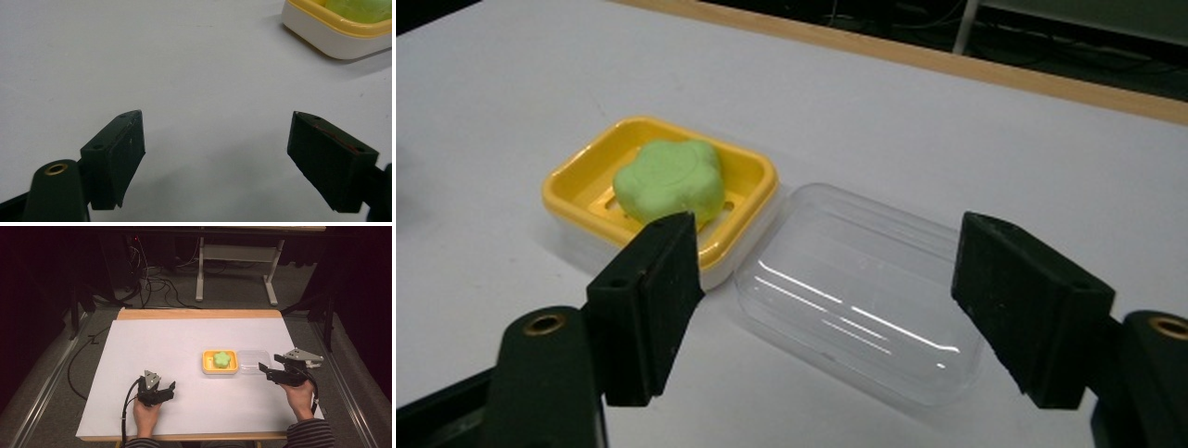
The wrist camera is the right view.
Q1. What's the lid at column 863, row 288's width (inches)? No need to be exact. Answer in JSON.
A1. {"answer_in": 5}

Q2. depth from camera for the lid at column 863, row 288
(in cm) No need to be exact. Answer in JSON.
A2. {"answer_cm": 23}

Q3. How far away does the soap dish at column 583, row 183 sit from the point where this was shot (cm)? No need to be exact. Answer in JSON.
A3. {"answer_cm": 27}

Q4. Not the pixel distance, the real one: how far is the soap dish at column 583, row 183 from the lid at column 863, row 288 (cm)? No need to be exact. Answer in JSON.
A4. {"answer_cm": 19}

